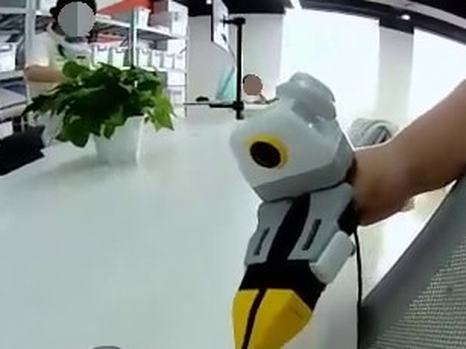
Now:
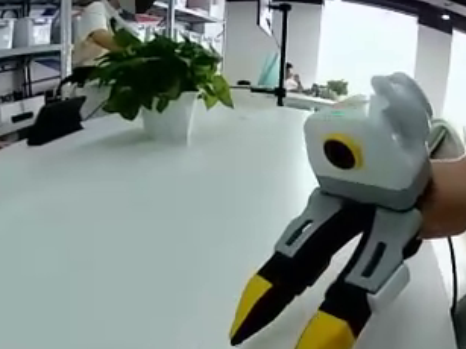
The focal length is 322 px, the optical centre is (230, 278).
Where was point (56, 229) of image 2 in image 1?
[9, 254]
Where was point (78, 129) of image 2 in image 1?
[38, 157]
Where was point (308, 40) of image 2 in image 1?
[271, 50]
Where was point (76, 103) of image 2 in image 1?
[36, 132]
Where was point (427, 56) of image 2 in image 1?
[389, 58]
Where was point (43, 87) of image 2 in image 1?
[10, 113]
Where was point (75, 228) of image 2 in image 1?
[24, 252]
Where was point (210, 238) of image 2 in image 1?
[133, 254]
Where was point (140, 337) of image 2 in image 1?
[62, 338]
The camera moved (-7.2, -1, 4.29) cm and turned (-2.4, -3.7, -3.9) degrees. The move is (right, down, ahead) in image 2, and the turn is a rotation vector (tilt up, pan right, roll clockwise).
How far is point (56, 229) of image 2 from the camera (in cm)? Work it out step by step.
Same point in image 1: (9, 254)
Lens distortion: too large to triangulate
Estimated depth ≈ 36.0 cm
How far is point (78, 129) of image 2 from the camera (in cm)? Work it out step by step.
Same point in image 1: (38, 157)
Lens distortion: too large to triangulate
Estimated depth ≈ 93.2 cm
